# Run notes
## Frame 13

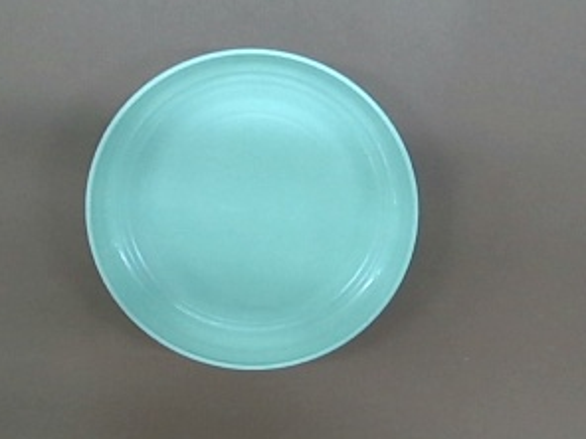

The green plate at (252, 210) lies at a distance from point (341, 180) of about 0.058m.
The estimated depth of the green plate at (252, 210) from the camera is 0.475m.
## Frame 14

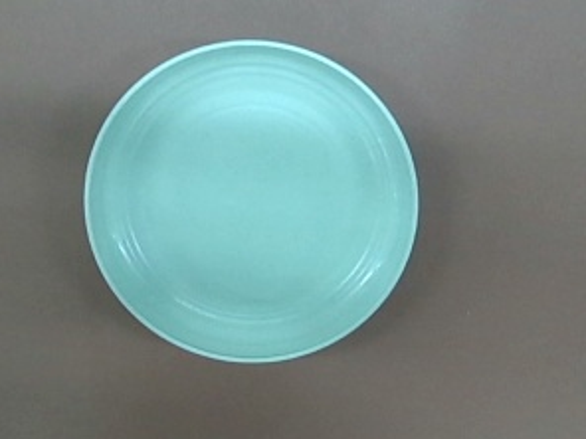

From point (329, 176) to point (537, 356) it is 0.190m.
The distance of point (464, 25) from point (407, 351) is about 0.212m.
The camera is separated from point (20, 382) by 0.504m.
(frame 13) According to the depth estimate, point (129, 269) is 0.468m from the camera.
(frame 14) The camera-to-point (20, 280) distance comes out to 0.485m.
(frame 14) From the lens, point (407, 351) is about 0.509m away.
